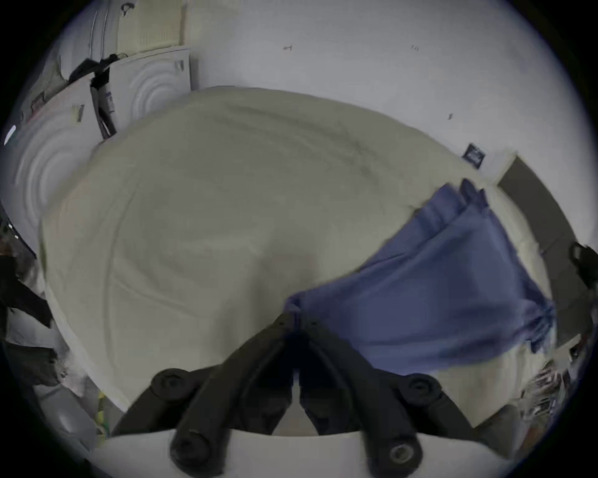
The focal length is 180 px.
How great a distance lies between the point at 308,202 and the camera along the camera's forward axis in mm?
192

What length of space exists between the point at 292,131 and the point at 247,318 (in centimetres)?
32.1

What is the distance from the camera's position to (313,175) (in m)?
0.221

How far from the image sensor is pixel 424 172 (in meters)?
0.306

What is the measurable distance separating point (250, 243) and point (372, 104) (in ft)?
3.384

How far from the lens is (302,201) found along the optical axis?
192mm

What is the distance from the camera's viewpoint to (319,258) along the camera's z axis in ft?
0.518

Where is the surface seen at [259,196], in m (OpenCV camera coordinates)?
(-0.044, -0.048, 0.189)

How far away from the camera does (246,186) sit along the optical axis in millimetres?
195

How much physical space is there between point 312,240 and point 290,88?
1.041 metres

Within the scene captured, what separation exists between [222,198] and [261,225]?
6.1 cm

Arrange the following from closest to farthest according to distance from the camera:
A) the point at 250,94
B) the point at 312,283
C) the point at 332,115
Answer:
the point at 312,283
the point at 332,115
the point at 250,94

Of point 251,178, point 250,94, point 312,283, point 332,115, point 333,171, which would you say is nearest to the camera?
point 312,283

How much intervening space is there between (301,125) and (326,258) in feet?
1.015

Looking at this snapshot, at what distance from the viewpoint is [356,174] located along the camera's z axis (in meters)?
0.237

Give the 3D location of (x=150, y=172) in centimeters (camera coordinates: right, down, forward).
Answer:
(-23.4, -10.6, 20.0)

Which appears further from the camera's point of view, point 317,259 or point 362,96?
point 362,96

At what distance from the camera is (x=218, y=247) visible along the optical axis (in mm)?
152

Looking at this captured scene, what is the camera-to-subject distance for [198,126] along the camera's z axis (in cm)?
30.1

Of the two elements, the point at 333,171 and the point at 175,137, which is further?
the point at 175,137

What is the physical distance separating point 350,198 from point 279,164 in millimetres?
106

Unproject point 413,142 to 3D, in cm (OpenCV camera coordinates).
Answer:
(39.2, -33.4, 46.4)

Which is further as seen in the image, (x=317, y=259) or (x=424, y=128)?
(x=424, y=128)
